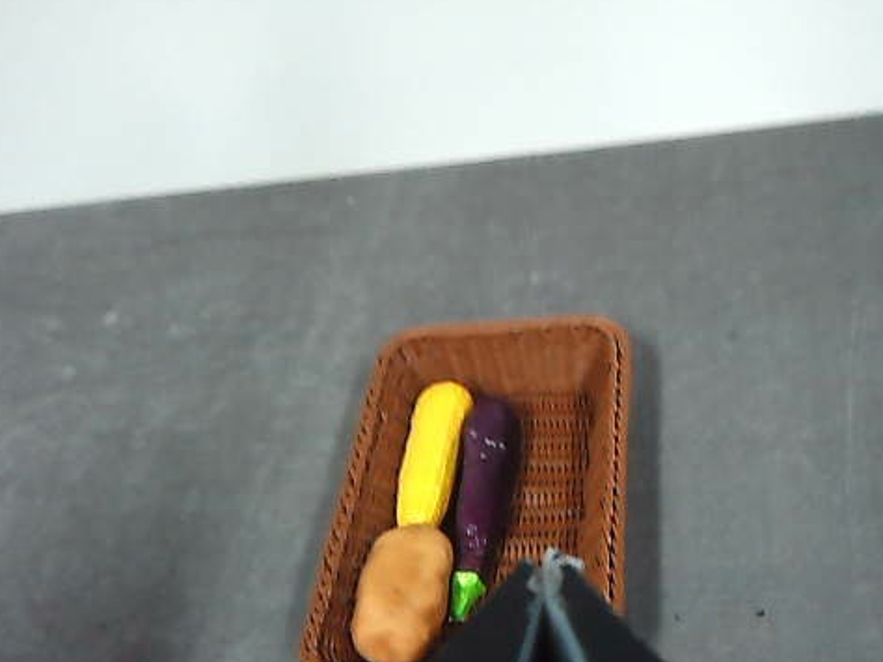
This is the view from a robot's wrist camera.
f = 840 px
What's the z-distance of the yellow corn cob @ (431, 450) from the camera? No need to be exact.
59 cm

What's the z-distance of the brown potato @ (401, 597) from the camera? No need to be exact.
51 cm

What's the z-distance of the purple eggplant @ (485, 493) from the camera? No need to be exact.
57 cm

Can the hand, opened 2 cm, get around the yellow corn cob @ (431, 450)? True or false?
false

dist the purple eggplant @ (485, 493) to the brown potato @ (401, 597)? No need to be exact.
10 cm

